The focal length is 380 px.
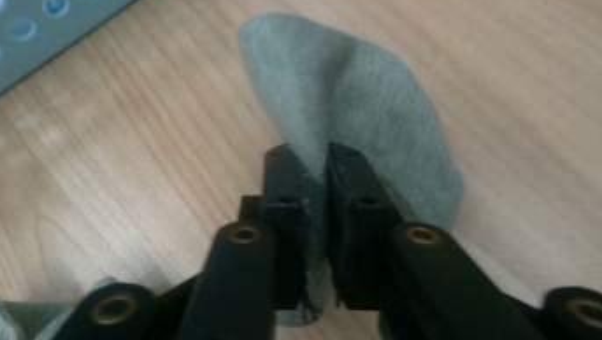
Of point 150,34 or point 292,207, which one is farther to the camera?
point 150,34

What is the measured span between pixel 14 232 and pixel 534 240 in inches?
7.14

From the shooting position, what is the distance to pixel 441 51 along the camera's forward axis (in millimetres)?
153

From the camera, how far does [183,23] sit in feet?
0.51

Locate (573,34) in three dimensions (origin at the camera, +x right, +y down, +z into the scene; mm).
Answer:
(107, -54, 157)

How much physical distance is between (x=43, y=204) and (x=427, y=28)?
163 millimetres

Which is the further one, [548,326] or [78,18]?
[78,18]

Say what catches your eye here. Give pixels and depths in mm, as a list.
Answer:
- grey-green sock [350, 97]: 100 mm
- wooden table [120, 186]: 136 mm
- perforated blue basket [9, 9]: 121 mm

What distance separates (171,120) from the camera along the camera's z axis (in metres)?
0.14

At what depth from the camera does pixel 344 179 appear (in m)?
0.08

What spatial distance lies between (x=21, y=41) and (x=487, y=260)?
18.3 centimetres

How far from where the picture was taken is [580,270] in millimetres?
131

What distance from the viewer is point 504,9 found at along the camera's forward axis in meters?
0.16

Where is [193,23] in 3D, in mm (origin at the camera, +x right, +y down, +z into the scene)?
(-45, -62, 155)

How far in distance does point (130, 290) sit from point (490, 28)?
0.16 metres

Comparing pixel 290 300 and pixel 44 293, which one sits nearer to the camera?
pixel 290 300

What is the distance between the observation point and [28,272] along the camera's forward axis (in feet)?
0.42

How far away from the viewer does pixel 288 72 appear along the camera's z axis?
90mm
